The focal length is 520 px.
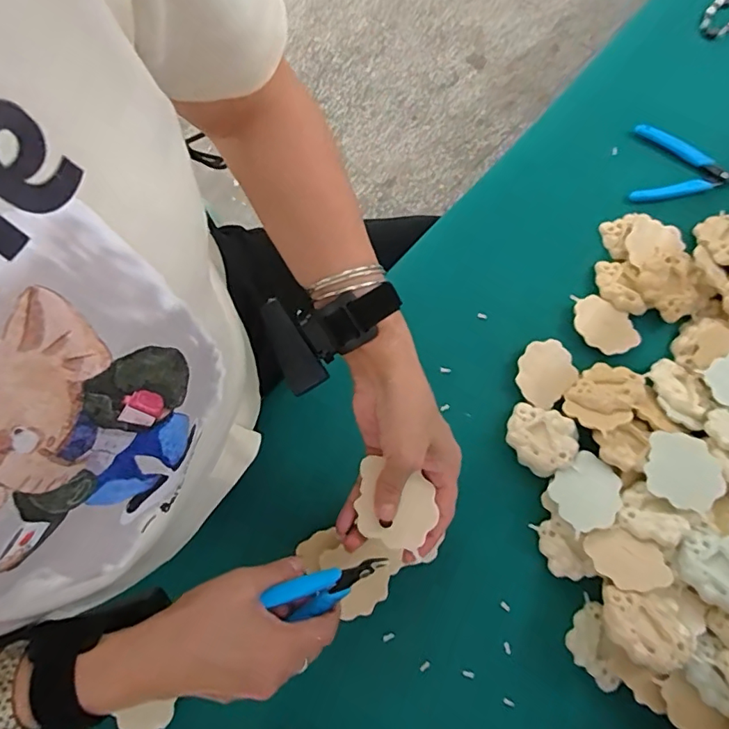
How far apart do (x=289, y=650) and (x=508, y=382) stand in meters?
0.303

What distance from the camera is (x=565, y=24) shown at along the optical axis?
1515 mm

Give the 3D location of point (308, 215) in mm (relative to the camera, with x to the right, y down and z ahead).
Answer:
(-37, -99, 343)

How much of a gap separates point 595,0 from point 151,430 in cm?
186.0

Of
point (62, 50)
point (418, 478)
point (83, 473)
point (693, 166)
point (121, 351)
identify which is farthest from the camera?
point (693, 166)

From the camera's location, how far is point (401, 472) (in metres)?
0.345

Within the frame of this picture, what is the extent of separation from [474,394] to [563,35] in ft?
4.864

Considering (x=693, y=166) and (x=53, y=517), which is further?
(x=693, y=166)

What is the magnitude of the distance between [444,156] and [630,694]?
1276 millimetres

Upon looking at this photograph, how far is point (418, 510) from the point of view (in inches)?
14.41

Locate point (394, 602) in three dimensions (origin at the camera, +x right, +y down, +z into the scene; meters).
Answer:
(0.026, 0.209, 0.453)

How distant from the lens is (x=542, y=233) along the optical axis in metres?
0.554

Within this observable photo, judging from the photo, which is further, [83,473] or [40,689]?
[40,689]

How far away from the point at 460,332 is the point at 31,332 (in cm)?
40.5

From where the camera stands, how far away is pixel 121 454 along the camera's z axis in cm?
22.4

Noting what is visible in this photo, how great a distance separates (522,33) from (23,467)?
1.766m

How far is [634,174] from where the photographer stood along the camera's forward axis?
558mm

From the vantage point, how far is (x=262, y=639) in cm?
30.5

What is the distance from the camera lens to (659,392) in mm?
481

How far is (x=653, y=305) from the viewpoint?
0.507 m

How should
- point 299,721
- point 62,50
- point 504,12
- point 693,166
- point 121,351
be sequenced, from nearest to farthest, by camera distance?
point 62,50
point 121,351
point 299,721
point 693,166
point 504,12

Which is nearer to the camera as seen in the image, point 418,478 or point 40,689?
point 40,689

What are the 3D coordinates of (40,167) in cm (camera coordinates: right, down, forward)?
(-9.5, -5.8, 15.1)
